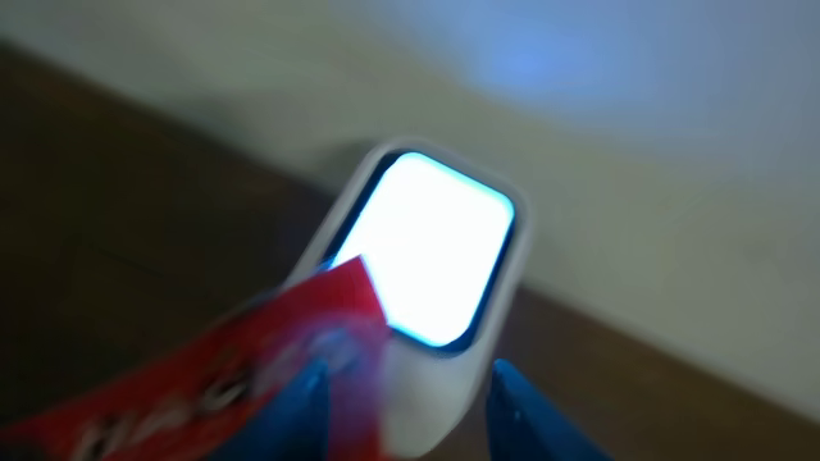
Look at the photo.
the white barcode scanner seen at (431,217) left-right offset from the fingertips:
Right by 12 mm
gripper advance needed to reach the white barcode scanner:
124 mm
